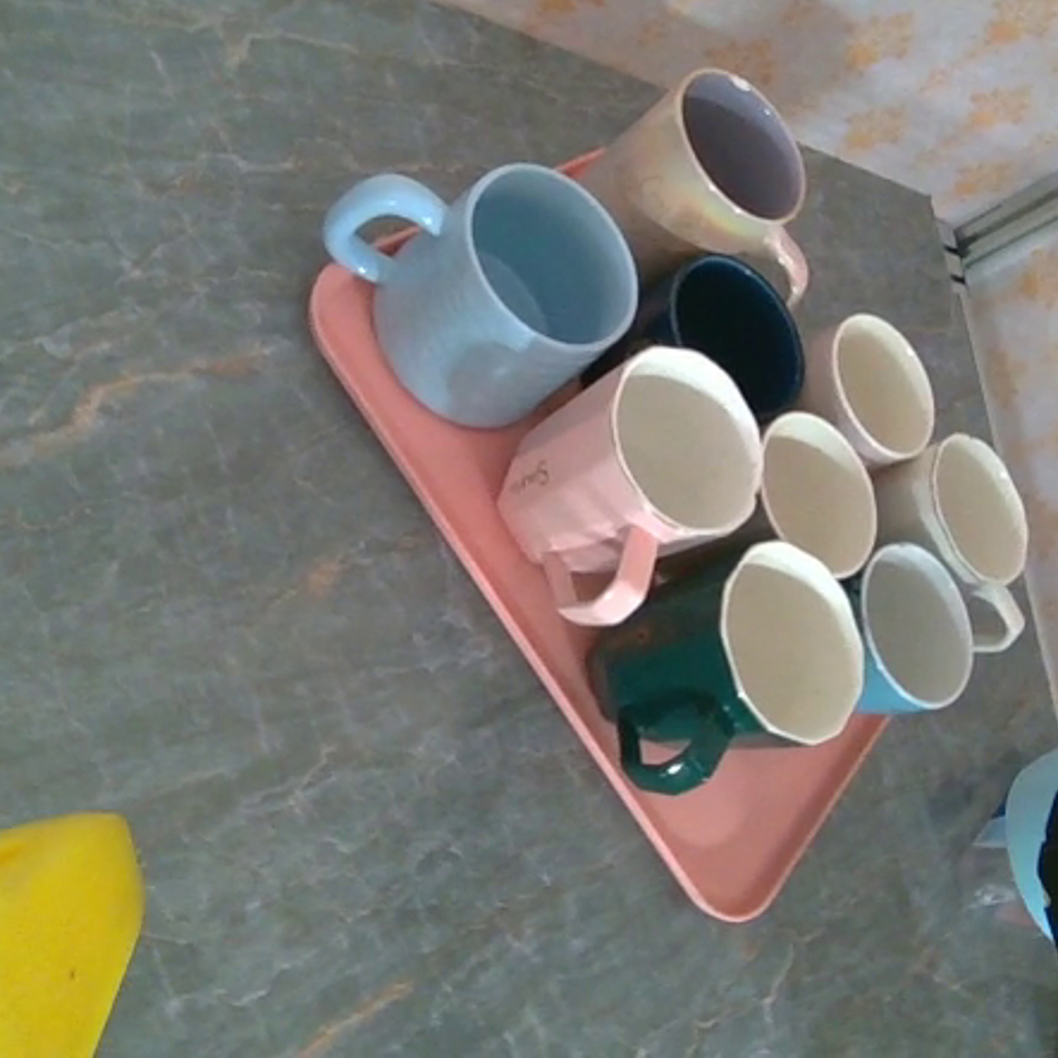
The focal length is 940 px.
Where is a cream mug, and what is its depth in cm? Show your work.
Location: (954, 502)
Edge pixels: (917, 456), (1016, 639)
Span in the image = √((1016 - 917)² + (639 - 456)²) = 208 px
Real span ≈ 11.6 cm
Distance from the camera = focal length · real span / span in the image = 940 · 11.6 / 208 = 52.4 cm
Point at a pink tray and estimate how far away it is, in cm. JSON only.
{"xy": [732, 837], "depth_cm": 48.4}
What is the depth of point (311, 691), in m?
0.386
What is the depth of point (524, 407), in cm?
44.9
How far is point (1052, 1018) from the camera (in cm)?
59.1
